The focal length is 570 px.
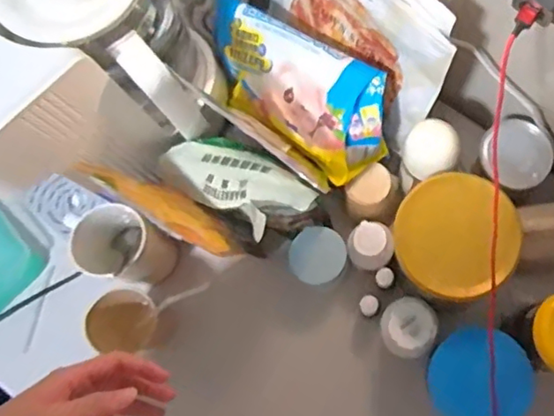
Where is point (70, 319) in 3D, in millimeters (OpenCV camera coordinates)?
(-233, 127, 779)

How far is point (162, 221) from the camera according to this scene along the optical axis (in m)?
0.57

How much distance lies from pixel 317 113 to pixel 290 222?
5.45 inches

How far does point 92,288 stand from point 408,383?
397mm

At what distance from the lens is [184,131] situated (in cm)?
63.5

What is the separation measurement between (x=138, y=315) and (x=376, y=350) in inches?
10.62

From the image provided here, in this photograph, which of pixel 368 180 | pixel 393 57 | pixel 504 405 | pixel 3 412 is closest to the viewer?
pixel 3 412

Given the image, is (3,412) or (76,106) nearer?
(3,412)

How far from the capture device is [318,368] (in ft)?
2.40

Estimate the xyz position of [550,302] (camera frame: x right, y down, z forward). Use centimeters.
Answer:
(24.6, 8.6, 48.5)

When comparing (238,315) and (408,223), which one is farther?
(238,315)

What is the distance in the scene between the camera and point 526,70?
1.883 ft

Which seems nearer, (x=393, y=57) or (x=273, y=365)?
(x=393, y=57)

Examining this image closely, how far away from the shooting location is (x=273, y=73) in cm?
64.5

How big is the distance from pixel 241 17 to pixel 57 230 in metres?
0.35

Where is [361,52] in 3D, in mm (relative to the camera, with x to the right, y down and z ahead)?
(96, -175, 629)

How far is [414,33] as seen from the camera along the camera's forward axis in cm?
51.9

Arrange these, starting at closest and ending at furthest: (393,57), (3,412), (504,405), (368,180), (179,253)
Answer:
(3,412), (504,405), (393,57), (368,180), (179,253)

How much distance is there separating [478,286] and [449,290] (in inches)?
1.10

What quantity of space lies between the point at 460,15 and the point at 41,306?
59.3cm

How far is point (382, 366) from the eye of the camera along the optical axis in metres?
0.69

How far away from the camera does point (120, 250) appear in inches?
28.46

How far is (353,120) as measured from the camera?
1.937 feet
